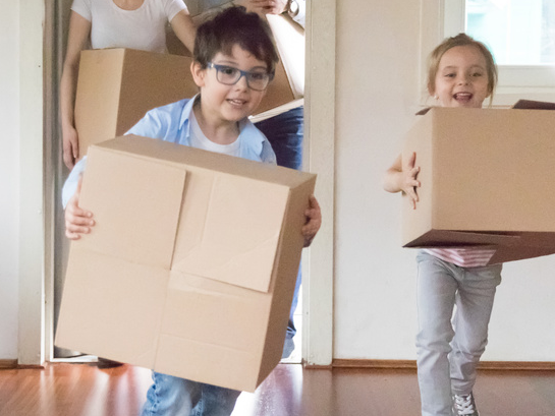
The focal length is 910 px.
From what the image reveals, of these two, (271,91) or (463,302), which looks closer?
(463,302)

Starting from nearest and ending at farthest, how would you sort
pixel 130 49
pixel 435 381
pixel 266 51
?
1. pixel 266 51
2. pixel 435 381
3. pixel 130 49

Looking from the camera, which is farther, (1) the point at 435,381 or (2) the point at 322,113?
(2) the point at 322,113

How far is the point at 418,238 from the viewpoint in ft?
6.27

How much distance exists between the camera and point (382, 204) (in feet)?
9.61

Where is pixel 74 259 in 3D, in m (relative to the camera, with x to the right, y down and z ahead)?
(-0.33, 0.09, 1.49)

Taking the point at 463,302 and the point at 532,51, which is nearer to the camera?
the point at 463,302

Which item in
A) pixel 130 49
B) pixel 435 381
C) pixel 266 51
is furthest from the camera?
pixel 130 49

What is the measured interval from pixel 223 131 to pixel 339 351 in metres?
1.30

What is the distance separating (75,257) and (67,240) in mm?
1551

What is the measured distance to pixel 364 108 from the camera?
2.91 m

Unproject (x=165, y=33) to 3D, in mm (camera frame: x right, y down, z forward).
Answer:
(-375, -586, 3006)

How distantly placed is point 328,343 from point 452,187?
1266 mm

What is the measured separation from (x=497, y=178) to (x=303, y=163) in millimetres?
1199

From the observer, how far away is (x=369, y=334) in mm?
2958

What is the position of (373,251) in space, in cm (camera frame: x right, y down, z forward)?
(31, 14, 294)

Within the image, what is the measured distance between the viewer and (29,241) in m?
2.85

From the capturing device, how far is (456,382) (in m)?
2.36

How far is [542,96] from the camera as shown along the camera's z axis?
116 inches

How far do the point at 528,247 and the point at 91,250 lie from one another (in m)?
0.97

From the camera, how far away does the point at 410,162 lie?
197 centimetres

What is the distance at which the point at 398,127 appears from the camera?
291cm

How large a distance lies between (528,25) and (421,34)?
0.37 meters
